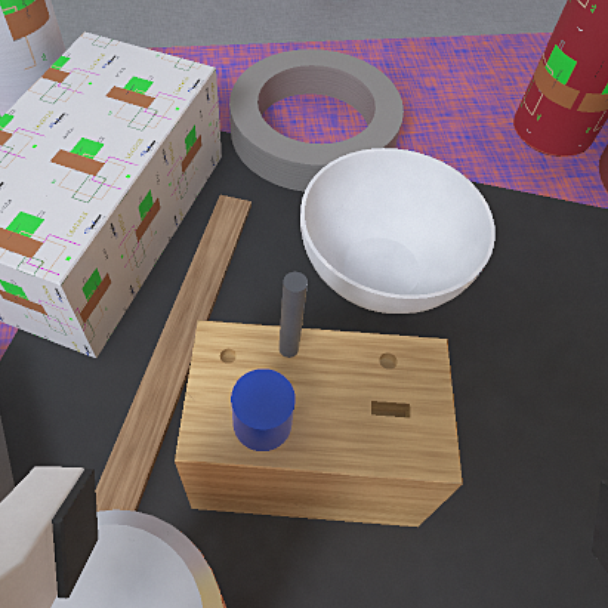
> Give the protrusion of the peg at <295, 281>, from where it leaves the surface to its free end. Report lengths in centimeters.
5
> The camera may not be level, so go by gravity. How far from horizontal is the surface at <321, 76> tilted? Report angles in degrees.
90
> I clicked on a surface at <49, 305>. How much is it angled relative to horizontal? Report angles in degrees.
90
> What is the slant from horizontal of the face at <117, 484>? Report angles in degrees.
0
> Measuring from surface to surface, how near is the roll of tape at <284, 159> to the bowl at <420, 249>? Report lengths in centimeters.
2
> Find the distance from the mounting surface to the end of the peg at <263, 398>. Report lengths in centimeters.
2
